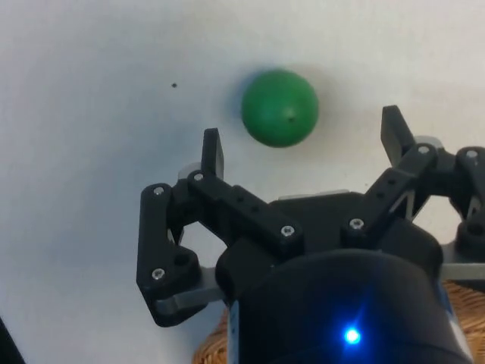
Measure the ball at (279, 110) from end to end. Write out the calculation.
Real span: about 4.2 cm
Opposite edges: (279, 69), (279, 147)
Apparent span = 147 - 69 = 78 px
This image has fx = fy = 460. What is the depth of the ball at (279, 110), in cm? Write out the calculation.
Depth = focal length * real span / apparent span = 460 * 4.2 / 78 = 24.8 cm
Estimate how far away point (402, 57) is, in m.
0.27
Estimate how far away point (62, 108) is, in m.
0.28
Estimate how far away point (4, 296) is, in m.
0.40
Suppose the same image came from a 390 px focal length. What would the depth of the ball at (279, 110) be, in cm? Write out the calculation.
Depth = focal length * real span / apparent span = 390 * 4.2 / 78 = 21.0 cm
